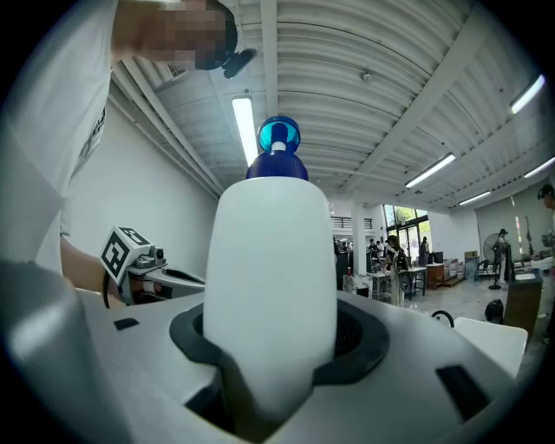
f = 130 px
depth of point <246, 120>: 110 centimetres.
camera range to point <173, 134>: 123 centimetres.
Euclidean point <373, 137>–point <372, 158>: 40 centimetres.
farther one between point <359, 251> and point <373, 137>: Point <359, 251>.
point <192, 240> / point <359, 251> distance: 356 centimetres.
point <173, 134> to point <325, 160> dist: 239 centimetres.
